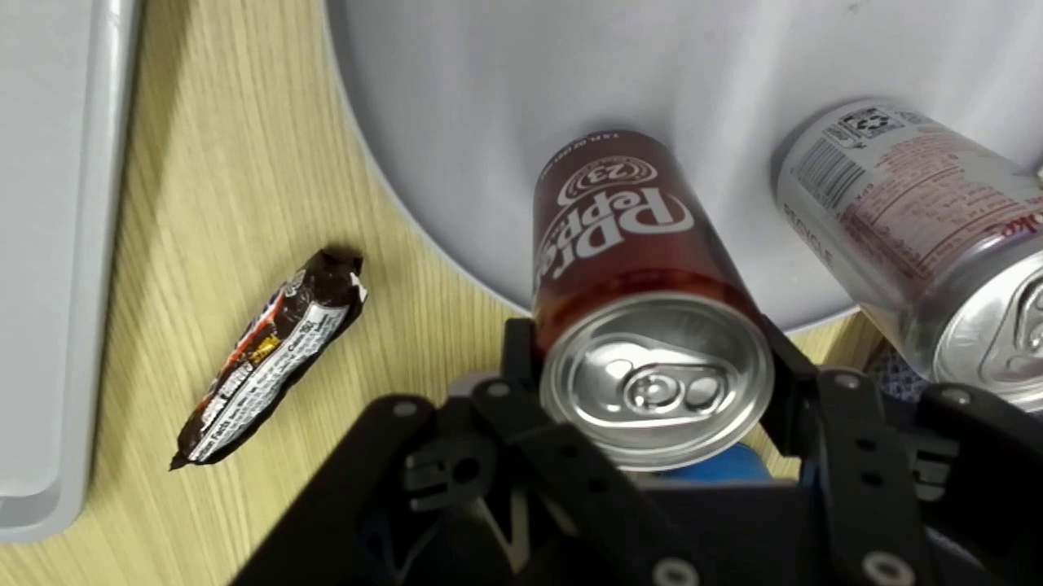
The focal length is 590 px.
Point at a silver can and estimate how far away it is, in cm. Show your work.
Location: (921, 212)
Endpoints: (883, 333), (987, 149)
Size in pixels = √((987 - 883)² + (333 - 149)²) = 211 px
Physical size ≈ 6.0 cm
Distance from the camera = focal length × physical size / size in pixels = 590 × 6.0 / 211 = 16.8 cm
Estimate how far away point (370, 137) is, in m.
0.212
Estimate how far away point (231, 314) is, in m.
0.270
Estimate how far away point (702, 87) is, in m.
0.216
